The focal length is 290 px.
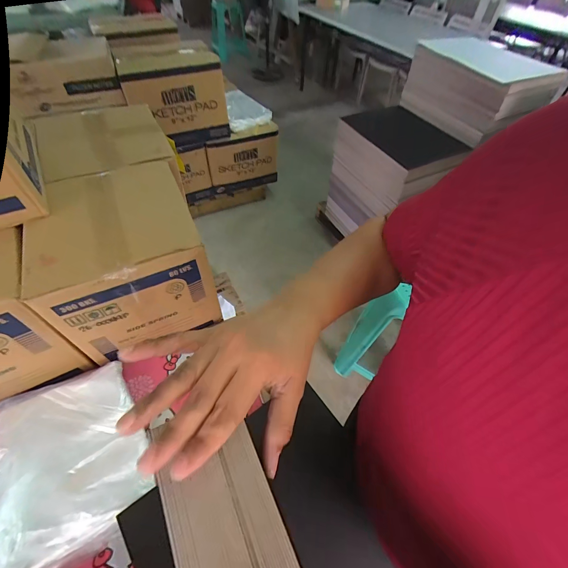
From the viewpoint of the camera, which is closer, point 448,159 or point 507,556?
point 507,556

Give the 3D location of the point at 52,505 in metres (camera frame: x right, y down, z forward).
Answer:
(-0.368, 0.352, 0.465)

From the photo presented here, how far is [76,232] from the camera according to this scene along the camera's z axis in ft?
1.661

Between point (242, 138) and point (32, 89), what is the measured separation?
3.060ft

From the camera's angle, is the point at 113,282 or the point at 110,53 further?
the point at 110,53

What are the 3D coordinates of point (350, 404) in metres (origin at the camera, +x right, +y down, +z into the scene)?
(0.298, 0.537, 1.311)

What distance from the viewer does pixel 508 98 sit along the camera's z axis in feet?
3.785

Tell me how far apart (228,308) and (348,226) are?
927mm

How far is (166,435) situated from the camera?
0.586 feet

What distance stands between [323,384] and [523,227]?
1.245 meters

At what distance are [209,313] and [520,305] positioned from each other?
0.609 metres

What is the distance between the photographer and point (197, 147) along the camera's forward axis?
1.614m

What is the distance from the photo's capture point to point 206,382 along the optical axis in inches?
7.64

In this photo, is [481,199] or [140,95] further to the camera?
[140,95]

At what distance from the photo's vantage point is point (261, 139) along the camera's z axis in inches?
68.15

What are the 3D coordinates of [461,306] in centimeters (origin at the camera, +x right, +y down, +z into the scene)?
(12.0, 1.5, 19.7)

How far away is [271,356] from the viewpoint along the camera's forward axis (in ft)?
0.680

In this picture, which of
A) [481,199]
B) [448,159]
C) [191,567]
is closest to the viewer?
[191,567]

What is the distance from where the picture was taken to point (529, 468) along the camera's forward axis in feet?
0.521

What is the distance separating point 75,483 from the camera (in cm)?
49.3

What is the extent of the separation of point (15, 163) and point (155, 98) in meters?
1.103

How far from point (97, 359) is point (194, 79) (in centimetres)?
139.4

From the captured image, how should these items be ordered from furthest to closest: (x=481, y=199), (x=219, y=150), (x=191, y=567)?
(x=219, y=150) > (x=481, y=199) > (x=191, y=567)
